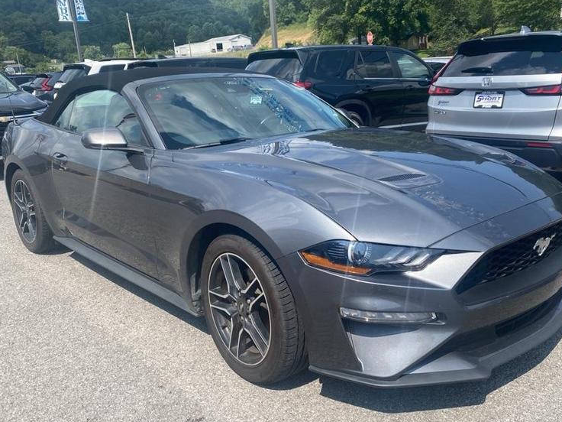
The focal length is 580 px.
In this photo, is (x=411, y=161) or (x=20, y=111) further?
(x=20, y=111)

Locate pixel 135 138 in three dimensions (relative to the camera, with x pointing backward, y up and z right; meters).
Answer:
(-3.62, 0.45, -0.91)

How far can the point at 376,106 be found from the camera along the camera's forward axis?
936 centimetres

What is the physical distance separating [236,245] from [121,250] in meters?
1.29

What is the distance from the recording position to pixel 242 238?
107 inches

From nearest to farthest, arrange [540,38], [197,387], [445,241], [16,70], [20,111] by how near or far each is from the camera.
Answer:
[445,241] → [197,387] → [540,38] → [20,111] → [16,70]

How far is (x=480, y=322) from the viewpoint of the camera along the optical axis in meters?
2.31

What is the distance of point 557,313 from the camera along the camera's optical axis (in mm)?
2740

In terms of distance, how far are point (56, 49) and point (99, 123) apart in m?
75.6

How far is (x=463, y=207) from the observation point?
2.52 meters

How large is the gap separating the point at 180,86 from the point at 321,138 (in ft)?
3.27

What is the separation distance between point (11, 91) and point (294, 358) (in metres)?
9.69

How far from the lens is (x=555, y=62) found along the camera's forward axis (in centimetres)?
559

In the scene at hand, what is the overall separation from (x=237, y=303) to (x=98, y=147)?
1330 millimetres

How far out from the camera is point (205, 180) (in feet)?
9.79

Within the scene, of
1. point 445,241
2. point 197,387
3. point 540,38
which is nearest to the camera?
point 445,241

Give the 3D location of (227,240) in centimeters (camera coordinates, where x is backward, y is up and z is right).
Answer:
(-278, -14, -25)

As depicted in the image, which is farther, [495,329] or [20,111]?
[20,111]

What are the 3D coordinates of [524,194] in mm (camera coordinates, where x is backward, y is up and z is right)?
(-2785, 80, 1187)

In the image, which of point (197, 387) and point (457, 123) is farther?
point (457, 123)

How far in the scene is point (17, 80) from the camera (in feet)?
78.3

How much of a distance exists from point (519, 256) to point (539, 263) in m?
0.18

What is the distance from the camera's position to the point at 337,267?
2.33m
